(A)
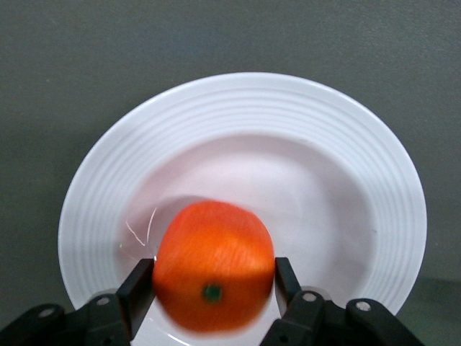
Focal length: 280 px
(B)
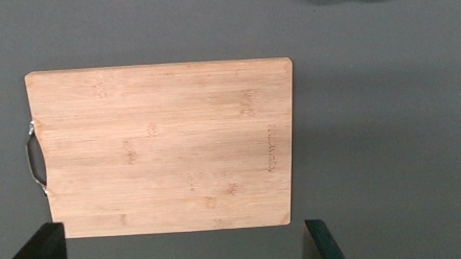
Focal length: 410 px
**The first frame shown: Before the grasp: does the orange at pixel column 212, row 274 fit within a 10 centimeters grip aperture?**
Yes

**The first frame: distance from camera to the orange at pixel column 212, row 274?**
12.9 centimeters

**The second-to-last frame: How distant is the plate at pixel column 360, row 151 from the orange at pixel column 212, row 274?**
10.3 centimeters

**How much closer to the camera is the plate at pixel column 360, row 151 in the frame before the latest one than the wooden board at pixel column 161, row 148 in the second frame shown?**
37.6 centimeters

